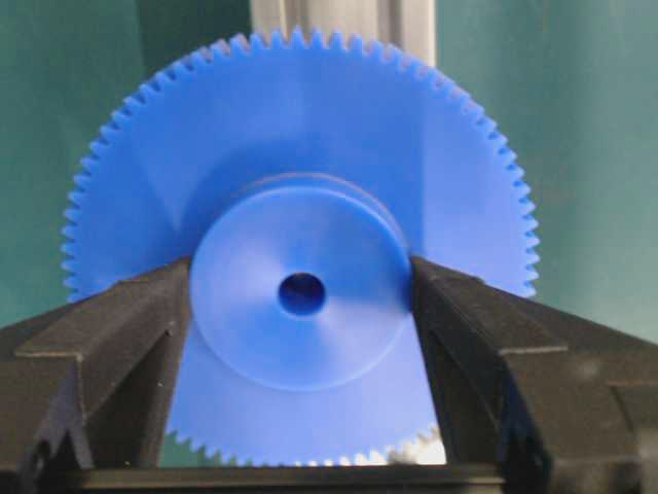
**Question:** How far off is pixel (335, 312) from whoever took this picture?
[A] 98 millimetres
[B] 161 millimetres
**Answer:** [B] 161 millimetres

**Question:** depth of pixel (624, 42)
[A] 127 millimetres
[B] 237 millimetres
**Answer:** [B] 237 millimetres

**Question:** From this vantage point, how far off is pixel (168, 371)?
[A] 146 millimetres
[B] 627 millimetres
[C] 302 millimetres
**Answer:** [A] 146 millimetres

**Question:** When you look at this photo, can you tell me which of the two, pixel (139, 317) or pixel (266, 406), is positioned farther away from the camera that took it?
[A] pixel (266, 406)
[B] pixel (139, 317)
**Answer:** [A] pixel (266, 406)

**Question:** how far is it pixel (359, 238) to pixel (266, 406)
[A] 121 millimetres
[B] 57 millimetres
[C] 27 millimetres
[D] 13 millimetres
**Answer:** [B] 57 millimetres

